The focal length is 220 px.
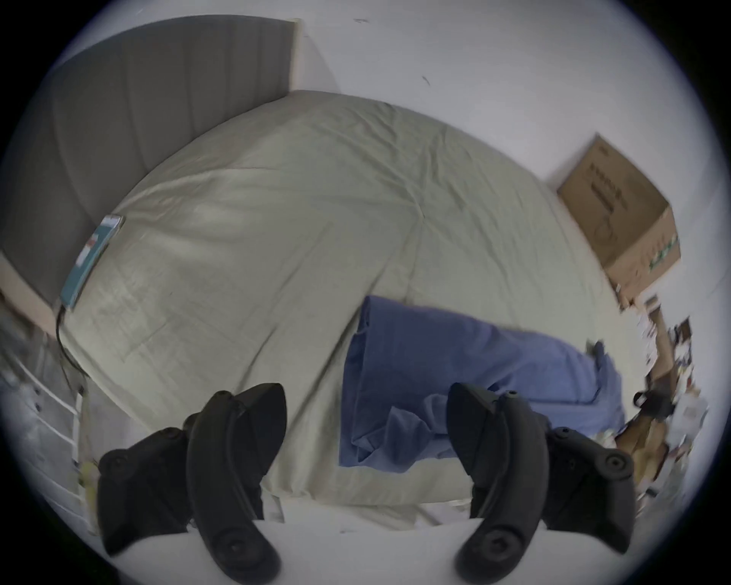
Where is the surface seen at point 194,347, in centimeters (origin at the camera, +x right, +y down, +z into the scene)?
(-14.9, 4.7, 14.7)

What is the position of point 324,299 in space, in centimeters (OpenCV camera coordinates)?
(-3.9, 0.6, 20.1)

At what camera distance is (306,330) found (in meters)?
0.183

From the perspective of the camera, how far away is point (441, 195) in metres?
0.349

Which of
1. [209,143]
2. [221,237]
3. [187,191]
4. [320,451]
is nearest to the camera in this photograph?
[320,451]

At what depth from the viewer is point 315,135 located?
1.249 feet

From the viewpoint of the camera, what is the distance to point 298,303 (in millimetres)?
193

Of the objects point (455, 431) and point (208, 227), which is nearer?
point (455, 431)

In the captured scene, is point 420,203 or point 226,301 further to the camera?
point 420,203

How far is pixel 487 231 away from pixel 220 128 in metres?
0.665

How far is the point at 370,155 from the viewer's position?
36.9cm

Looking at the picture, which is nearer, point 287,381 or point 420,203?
point 287,381

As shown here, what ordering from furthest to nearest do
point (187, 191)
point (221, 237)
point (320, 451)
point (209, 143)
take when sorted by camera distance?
point (209, 143), point (187, 191), point (221, 237), point (320, 451)

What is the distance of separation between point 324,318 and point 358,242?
103 mm

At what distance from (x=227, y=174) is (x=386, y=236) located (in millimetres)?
274

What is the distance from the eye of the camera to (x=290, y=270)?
8.20 inches

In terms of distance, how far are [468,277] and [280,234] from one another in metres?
0.239

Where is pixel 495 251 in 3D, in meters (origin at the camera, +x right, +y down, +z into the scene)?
(0.215, -0.070, 0.313)

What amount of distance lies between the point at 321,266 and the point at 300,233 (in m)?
0.053

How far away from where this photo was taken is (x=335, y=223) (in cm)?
25.4

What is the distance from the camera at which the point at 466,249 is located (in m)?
0.291

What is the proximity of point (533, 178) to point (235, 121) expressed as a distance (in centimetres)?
121.2

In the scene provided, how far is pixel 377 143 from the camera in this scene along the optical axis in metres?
0.411
